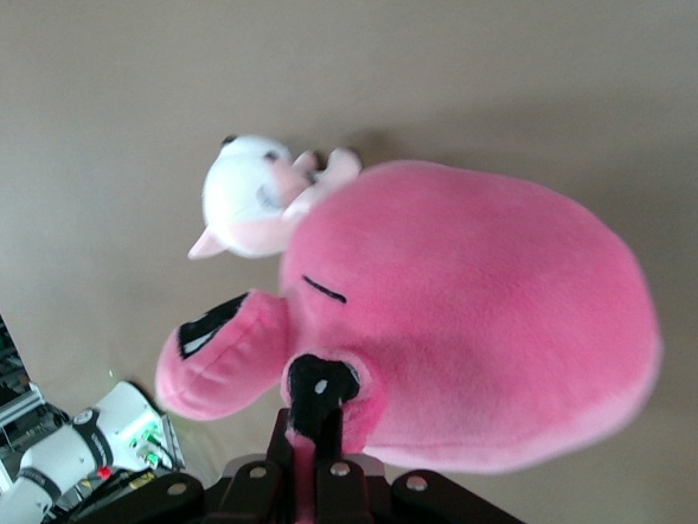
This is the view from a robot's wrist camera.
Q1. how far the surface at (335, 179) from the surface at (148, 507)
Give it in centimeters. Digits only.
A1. 40.4

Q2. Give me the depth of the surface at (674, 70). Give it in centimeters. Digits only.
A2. 33.9

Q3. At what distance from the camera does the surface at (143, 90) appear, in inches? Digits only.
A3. 25.6

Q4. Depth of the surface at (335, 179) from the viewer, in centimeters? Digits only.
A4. 47.8

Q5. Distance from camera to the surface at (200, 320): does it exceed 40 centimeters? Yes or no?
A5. No.

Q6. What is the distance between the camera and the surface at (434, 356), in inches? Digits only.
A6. 7.2

